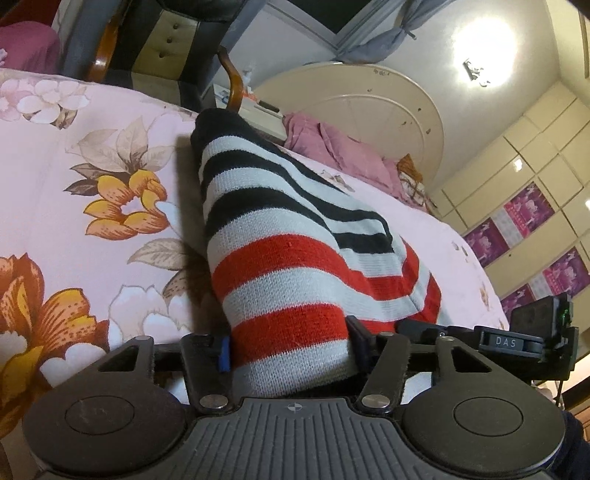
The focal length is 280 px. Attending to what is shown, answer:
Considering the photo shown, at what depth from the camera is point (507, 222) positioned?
82.72 inches

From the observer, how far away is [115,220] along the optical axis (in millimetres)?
135

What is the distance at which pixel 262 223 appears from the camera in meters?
0.124

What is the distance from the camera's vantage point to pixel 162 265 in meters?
0.144

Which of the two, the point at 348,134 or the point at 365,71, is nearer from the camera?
the point at 365,71

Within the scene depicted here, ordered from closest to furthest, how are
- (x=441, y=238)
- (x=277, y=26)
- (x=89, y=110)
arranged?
(x=89, y=110)
(x=441, y=238)
(x=277, y=26)

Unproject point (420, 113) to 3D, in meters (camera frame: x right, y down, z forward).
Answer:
(0.914, -1.043, 1.680)

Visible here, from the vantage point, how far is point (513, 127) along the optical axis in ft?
6.425

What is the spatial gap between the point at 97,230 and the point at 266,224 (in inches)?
3.78

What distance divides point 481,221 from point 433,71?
1.585 m

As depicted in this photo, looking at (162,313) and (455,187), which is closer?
(162,313)

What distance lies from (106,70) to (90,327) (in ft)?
2.612

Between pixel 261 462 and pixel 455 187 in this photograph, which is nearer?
pixel 261 462

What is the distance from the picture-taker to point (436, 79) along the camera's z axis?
145.8cm

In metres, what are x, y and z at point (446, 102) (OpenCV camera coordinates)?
(1.163, -1.187, 1.656)

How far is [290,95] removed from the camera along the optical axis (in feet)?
4.512

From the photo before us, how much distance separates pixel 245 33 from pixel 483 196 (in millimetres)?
2542

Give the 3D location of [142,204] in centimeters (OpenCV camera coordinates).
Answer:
(-9.6, -3.3, 15.3)

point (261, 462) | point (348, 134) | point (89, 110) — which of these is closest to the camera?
point (261, 462)

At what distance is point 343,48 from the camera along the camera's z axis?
1.233 meters

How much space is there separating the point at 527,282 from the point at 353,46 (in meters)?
2.478

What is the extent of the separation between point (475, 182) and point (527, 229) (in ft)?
2.414

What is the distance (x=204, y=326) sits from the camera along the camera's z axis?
142 mm
